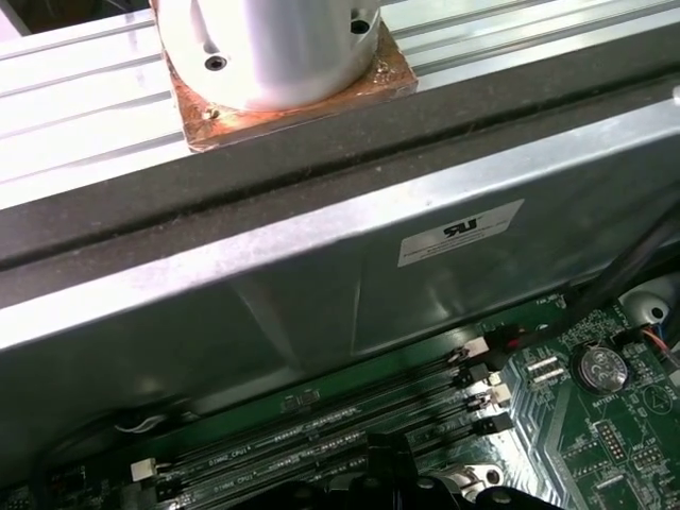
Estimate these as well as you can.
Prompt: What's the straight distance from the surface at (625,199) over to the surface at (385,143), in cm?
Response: roughly 9.9 cm

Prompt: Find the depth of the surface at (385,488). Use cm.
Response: roughly 9.4 cm

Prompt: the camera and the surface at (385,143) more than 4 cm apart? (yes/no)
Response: yes

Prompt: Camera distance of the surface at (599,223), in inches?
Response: roughly 5.2 in

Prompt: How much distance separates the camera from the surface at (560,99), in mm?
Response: roughly 61 mm

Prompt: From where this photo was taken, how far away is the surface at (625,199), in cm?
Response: roughly 12.0 cm

